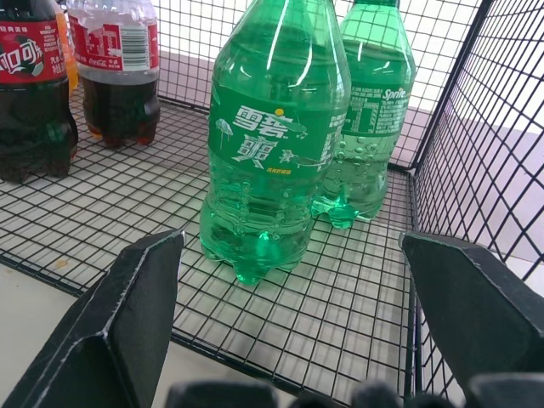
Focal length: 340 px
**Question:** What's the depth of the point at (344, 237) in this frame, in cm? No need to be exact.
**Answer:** 26 centimetres

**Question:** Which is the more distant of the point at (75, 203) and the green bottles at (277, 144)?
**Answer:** The point at (75, 203)

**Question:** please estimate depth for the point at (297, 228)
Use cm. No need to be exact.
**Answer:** 20 centimetres

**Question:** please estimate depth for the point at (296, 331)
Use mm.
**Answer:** 179 millimetres

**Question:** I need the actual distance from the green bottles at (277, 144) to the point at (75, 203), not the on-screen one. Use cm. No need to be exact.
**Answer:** 16 centimetres

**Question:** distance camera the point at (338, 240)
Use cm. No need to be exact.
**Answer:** 25 centimetres

